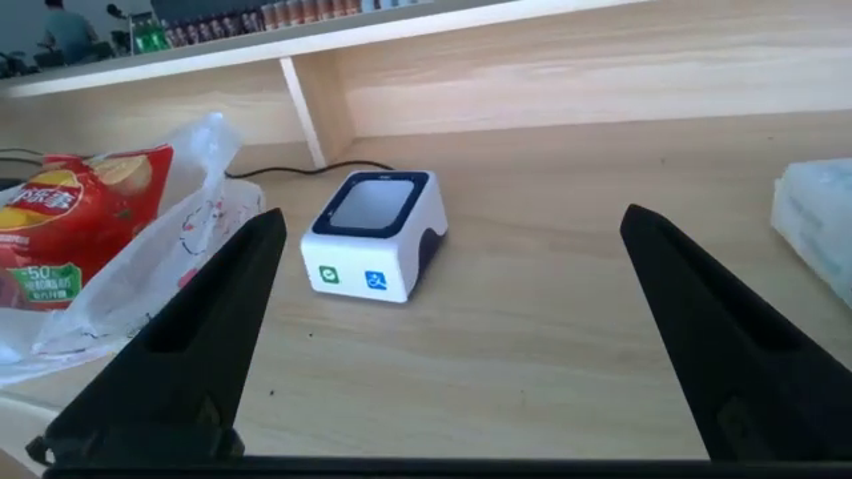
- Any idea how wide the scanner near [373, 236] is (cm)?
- 13.0 centimeters.
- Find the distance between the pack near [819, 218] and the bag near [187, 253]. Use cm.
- 50.6 centimeters.
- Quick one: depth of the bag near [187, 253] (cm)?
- 40.6 centimeters.
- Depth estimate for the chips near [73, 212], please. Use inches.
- 16.2 inches.
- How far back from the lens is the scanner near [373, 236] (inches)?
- 14.1 inches.
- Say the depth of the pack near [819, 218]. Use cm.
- 29.8 centimeters.
